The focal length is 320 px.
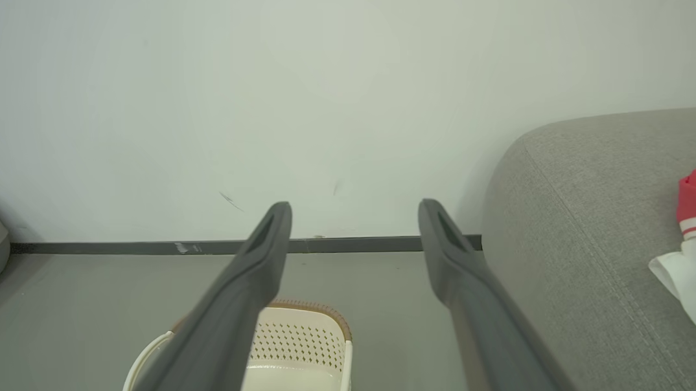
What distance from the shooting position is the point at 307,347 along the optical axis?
0.532 metres

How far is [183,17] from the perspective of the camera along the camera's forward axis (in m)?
0.509

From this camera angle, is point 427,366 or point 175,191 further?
point 175,191

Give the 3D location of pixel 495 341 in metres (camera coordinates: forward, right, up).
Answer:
(0.062, 0.028, -0.028)

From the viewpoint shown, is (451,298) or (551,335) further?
(551,335)

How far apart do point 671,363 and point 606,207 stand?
14.3cm

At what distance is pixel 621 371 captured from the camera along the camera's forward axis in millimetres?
225

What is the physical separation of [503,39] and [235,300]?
525 mm

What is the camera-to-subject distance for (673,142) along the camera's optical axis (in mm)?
335

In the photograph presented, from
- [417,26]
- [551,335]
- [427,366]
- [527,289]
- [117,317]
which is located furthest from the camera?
[117,317]

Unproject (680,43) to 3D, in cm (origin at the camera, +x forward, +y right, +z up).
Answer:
(42.8, 45.3, 20.8)

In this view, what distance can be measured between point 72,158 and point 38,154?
0.102m

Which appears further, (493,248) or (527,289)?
(493,248)

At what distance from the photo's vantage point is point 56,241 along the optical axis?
3.085 ft

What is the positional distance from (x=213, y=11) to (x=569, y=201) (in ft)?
1.826

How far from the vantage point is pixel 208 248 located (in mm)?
842

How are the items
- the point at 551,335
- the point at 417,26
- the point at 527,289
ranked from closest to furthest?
1. the point at 551,335
2. the point at 527,289
3. the point at 417,26

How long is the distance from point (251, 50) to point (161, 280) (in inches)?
24.37

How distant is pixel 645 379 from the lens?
209 mm

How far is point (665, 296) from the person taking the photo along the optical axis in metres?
0.225

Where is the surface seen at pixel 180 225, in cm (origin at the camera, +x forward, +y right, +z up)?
(81.2, -43.1, -7.7)

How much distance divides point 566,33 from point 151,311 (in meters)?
0.946

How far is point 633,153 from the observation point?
0.339 meters
